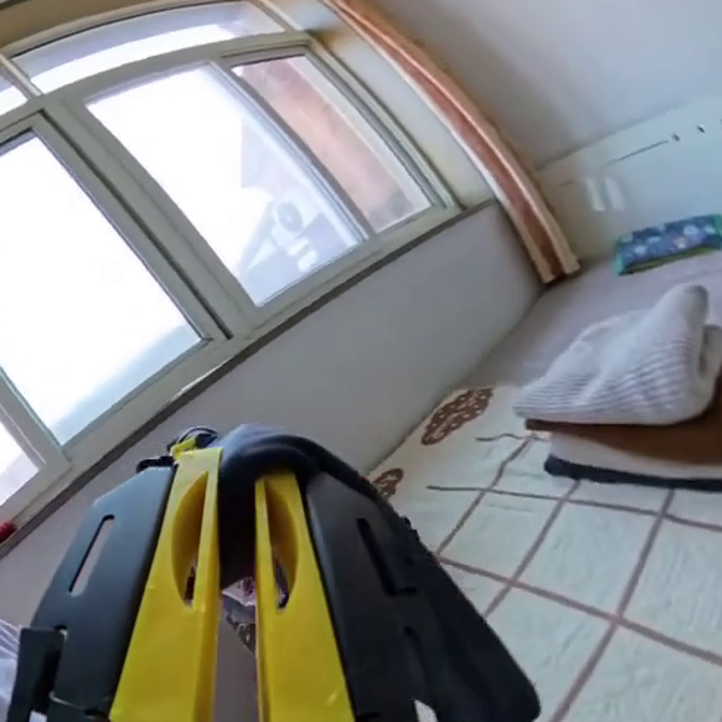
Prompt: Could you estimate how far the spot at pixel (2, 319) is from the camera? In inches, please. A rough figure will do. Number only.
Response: 36

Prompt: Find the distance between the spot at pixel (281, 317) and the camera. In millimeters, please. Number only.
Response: 1284

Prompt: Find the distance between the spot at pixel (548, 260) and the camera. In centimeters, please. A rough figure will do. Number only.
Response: 187

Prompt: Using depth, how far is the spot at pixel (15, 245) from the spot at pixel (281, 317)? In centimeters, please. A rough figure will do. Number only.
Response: 85

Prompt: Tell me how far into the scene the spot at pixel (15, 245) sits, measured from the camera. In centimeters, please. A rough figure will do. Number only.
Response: 97

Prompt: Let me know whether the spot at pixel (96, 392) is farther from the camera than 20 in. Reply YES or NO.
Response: YES

